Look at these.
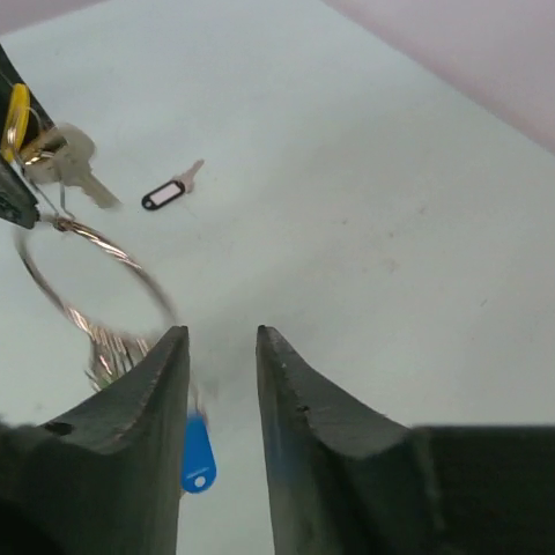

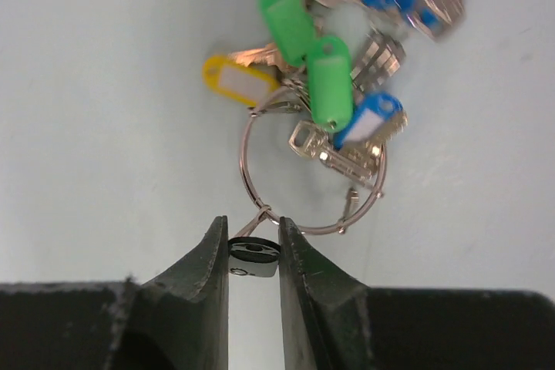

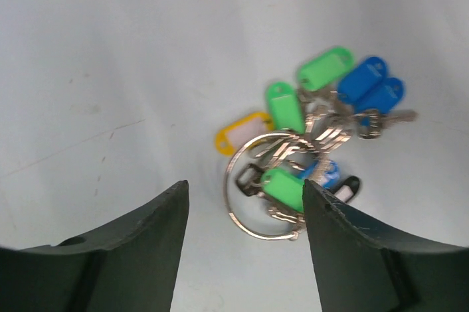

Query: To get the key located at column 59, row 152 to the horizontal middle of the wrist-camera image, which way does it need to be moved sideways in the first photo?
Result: Right.
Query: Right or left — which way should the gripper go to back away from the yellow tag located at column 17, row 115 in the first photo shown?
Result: Right.
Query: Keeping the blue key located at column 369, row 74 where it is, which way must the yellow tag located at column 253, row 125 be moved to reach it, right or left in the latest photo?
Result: Right.
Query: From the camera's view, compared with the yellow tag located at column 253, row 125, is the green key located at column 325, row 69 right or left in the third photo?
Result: Right.
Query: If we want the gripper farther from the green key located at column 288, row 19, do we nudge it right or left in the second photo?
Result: Left.
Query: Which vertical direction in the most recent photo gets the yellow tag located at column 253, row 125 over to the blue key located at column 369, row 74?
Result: Up.
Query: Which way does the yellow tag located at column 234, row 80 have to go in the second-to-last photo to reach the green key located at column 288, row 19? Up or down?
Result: Up.
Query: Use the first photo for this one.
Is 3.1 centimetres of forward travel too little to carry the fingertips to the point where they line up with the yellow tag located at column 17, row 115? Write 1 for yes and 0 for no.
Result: 1
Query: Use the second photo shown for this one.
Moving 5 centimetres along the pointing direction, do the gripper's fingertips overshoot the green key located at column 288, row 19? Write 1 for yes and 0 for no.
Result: 0
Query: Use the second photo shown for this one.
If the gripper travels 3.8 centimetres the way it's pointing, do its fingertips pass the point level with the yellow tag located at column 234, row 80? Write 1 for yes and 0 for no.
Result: 0
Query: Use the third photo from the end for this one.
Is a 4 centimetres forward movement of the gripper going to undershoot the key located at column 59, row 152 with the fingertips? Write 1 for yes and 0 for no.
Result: 1
